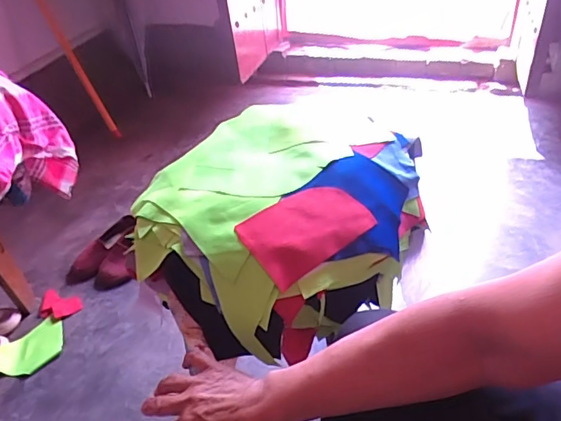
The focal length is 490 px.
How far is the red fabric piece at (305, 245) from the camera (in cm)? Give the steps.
Edge pixels: (258, 262), (351, 195)
Physical span parallel to the image plane ≈ 13.0 cm
Apparent span = √((351 - 258)² + (262 - 195)²) = 115 px
Depth = focal length · physical span / apparent span = 490 · 13.0 / 115 = 55.4 cm
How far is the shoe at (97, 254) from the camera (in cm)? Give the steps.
Edge pixels: (65, 281), (135, 223)
Physical span parallel to the image plane ≈ 23.0 cm
Apparent span = √((135 - 65)² + (281 - 223)²) = 91 px
Depth = focal length · physical span / apparent span = 490 · 23.0 / 91 = 123.8 cm
